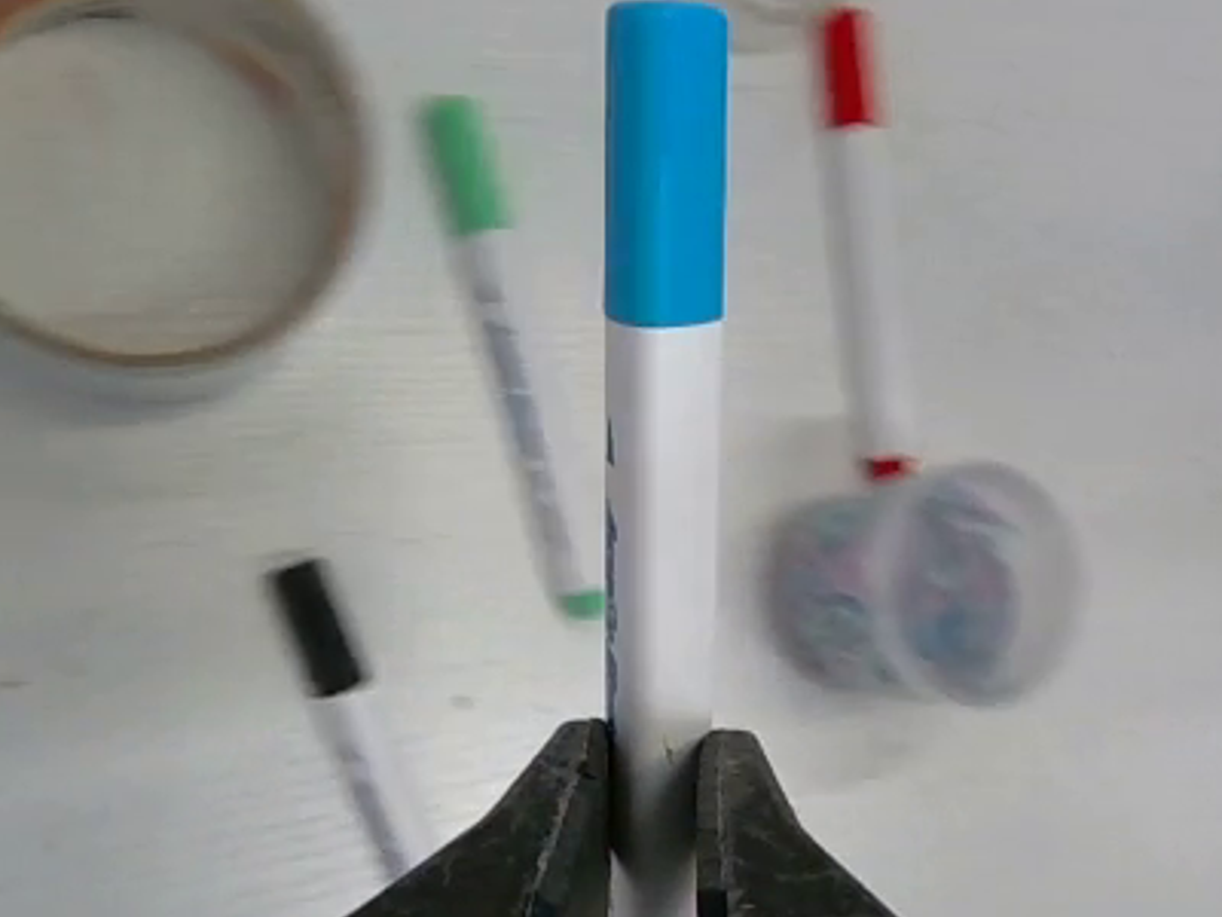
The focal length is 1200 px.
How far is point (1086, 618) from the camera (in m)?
0.36
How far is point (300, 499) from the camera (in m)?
0.27
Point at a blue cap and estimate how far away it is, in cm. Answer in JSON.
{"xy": [661, 44], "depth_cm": 11.1}
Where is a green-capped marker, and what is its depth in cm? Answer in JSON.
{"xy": [459, 142], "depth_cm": 27.3}
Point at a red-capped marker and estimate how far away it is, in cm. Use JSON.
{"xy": [853, 111], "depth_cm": 31.2}
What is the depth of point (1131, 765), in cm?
37.2
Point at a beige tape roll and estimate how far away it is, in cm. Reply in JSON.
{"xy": [111, 126], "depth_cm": 24.9}
